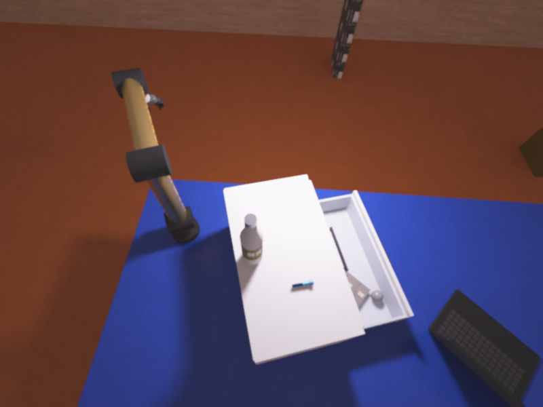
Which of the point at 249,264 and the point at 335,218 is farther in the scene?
the point at 335,218

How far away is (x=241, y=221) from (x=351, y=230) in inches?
20.44

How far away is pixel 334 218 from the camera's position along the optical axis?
1197 mm

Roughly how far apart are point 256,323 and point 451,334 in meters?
0.73

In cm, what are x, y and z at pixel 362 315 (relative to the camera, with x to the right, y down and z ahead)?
(32.3, 40.1, 99.8)

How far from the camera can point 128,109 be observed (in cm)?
85.9

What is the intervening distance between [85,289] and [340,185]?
1963mm

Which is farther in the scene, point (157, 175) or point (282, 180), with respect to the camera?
point (282, 180)

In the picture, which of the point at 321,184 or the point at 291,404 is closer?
the point at 291,404

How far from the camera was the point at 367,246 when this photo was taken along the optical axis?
108.4cm

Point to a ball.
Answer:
(377, 296)

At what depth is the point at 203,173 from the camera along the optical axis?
2.31 m

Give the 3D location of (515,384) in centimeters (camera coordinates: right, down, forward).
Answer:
(79.2, 58.9, 90.8)

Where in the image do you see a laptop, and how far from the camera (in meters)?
(485, 347), 0.961 meters

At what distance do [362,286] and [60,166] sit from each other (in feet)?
8.18

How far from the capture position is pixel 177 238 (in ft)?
3.61

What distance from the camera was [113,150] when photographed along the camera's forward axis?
239.5 cm

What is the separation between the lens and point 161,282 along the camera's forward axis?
1.04 meters

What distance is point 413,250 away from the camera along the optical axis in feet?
3.77

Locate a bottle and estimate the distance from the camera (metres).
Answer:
[251, 240], 0.677 metres
